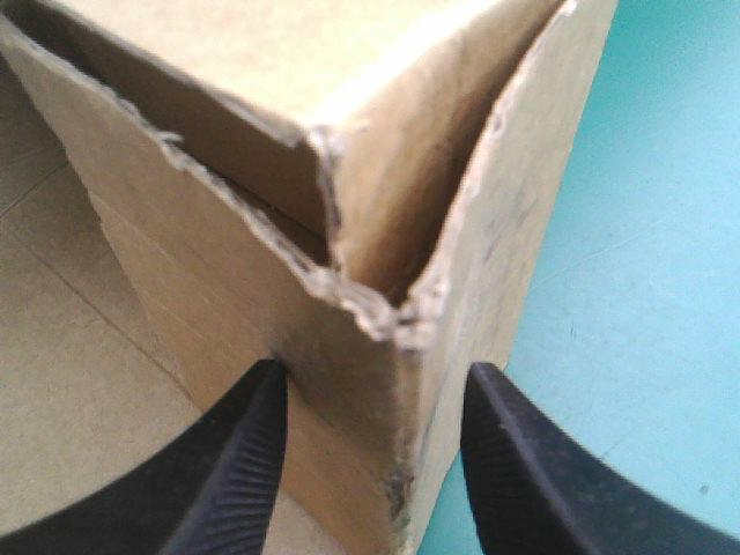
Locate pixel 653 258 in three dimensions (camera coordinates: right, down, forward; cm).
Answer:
(13.8, 0.4, 27.9)

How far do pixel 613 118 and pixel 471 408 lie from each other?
0.872 ft

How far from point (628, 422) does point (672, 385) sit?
26 millimetres

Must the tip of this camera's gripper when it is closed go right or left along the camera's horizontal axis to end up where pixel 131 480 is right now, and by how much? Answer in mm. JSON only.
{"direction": "left", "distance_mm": 32}

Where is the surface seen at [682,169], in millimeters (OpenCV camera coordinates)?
(165, -43, 302)

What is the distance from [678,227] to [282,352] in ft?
0.791

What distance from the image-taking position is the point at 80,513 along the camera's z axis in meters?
0.066

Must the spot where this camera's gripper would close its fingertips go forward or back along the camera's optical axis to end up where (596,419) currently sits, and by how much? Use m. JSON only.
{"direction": "forward", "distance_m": 0.122}

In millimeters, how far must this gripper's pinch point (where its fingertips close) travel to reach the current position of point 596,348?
171

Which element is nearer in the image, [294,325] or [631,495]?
[631,495]

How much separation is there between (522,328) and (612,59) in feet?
0.614

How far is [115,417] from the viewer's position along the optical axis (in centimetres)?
26.0

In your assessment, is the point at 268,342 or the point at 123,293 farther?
the point at 123,293

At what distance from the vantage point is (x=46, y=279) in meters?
0.304

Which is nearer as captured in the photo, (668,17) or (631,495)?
(631,495)

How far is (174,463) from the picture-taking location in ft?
0.260

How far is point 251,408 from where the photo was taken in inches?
3.73

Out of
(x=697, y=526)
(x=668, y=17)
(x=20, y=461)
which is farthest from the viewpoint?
(x=668, y=17)

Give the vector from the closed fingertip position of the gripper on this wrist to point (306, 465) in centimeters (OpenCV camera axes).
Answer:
(-2.0, 3.3, 5.1)

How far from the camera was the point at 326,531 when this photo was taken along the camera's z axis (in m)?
0.226

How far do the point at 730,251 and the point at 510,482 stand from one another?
24.4 cm

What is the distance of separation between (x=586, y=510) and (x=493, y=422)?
0.092 ft

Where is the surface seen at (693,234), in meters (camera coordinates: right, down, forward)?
(0.159, -0.008, 0.283)

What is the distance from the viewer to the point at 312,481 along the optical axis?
0.184m

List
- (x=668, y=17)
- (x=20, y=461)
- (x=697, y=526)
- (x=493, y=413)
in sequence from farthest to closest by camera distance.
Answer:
(x=668, y=17) → (x=20, y=461) → (x=493, y=413) → (x=697, y=526)

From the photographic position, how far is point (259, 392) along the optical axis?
100mm

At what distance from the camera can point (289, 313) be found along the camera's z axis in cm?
10.2
